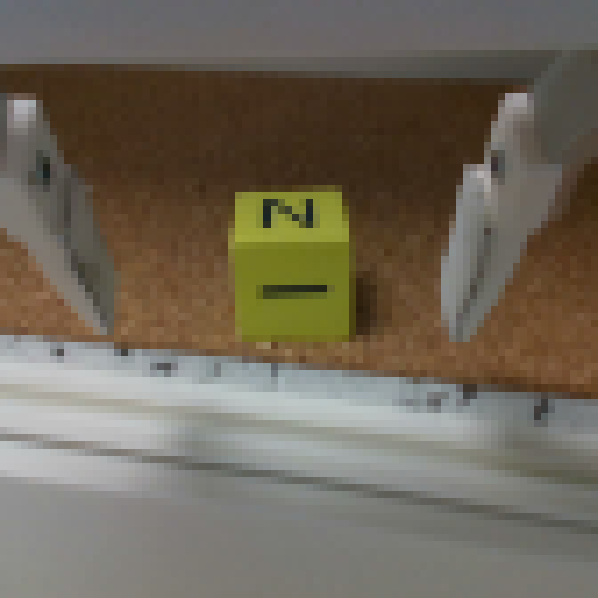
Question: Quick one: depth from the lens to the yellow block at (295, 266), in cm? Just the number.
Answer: 21.1

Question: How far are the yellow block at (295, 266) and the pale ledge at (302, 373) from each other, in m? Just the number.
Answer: 0.032

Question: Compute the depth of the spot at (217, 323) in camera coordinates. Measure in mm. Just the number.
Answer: 233

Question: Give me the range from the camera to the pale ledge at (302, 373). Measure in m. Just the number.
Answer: 0.219

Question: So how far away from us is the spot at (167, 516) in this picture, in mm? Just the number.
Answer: 192

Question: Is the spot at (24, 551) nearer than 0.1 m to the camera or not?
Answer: no

